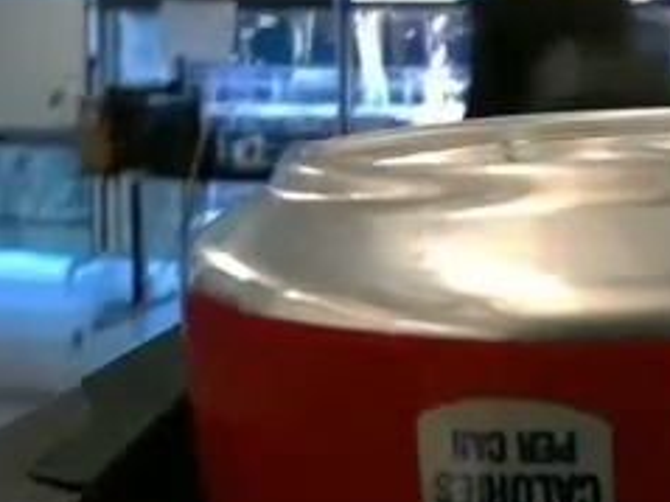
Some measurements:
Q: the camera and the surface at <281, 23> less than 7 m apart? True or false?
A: True
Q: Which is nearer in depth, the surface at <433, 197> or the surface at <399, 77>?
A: It looks like the surface at <433, 197> is nearer.
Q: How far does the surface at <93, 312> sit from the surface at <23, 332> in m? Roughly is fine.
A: Best guess: 0.3 m.
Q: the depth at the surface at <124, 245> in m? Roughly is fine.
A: It's 3.9 m away.
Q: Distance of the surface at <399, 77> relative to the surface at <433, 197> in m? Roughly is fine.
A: That's roughly 3.5 m.
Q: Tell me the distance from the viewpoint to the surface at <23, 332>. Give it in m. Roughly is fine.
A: Maybe 4.0 m.
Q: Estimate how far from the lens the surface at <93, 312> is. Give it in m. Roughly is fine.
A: It's about 4.0 m away.
